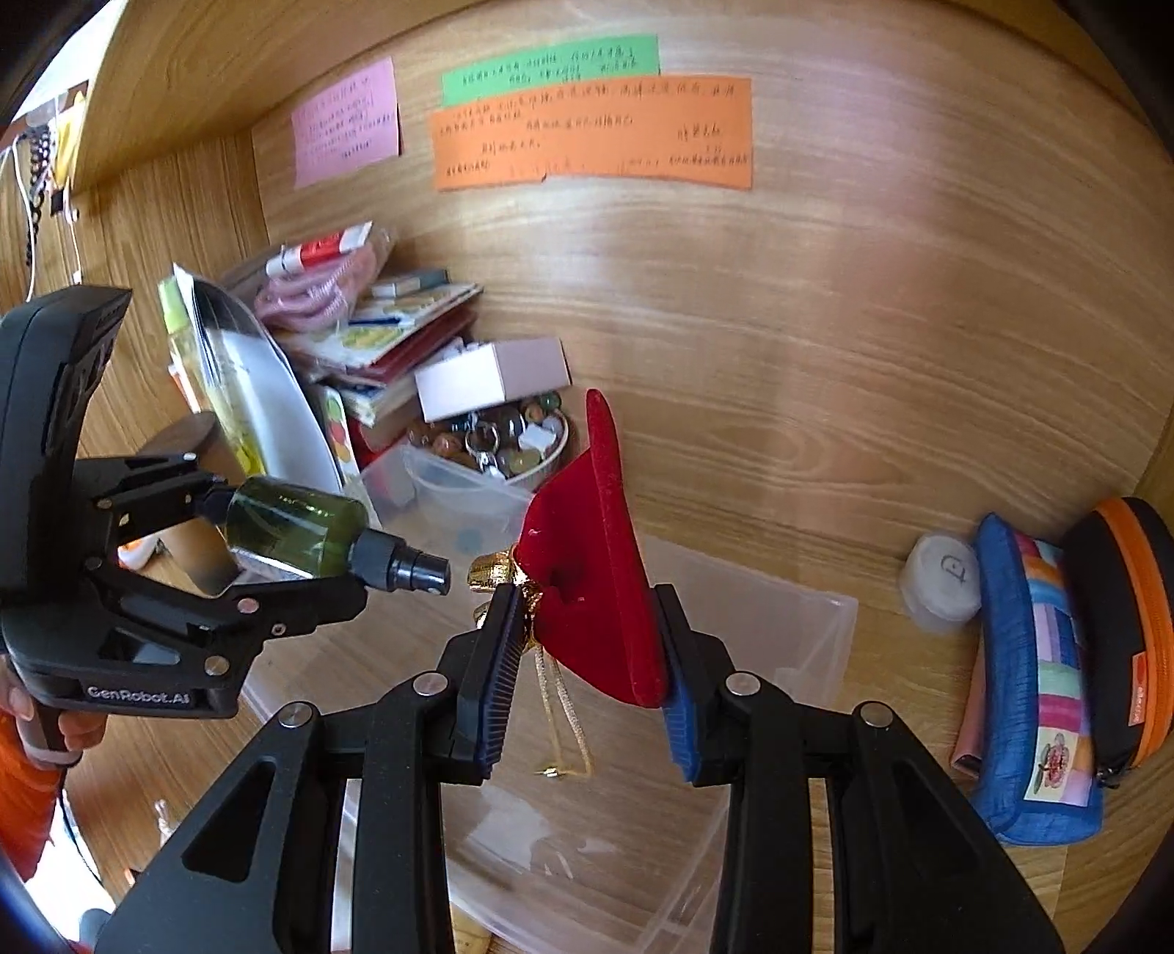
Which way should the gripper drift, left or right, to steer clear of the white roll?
left
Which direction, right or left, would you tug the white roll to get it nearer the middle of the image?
left
